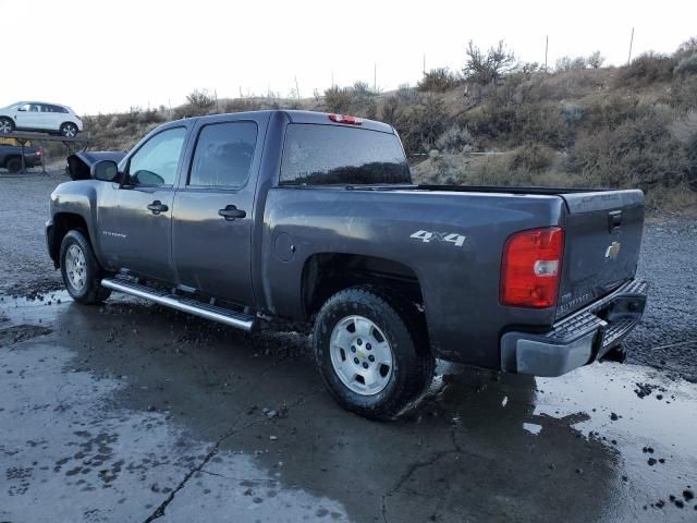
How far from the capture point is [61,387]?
4203 millimetres

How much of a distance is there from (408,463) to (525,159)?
12479mm

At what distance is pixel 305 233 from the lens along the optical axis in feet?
12.6

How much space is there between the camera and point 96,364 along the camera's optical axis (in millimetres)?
4668

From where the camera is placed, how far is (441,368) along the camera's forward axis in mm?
4703

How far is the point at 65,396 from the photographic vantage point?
160 inches

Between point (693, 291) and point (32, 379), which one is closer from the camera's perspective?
point (32, 379)

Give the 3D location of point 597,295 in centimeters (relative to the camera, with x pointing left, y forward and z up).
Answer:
(-157, 360, -22)

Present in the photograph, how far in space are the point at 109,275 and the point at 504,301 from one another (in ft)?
15.4

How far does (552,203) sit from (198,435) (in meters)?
2.47

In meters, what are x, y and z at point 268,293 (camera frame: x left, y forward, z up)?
(0.59, 4.18, -0.23)

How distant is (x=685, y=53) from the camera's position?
2144 cm

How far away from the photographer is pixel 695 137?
12.4 metres

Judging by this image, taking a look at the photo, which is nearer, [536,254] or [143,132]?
[536,254]

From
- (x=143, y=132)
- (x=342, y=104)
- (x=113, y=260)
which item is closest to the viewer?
(x=113, y=260)

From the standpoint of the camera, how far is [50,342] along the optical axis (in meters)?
5.16

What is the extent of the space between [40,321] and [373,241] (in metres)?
4.04

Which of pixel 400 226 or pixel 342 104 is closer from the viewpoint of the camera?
pixel 400 226

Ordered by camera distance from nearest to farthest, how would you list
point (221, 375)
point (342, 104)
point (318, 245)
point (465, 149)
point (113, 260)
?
point (318, 245)
point (221, 375)
point (113, 260)
point (465, 149)
point (342, 104)

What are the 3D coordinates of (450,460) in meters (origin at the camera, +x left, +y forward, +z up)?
(-0.58, 3.28, -1.14)

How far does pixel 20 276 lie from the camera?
773 centimetres

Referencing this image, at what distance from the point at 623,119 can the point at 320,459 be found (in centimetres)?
1565

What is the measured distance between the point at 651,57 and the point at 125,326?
23.6 m
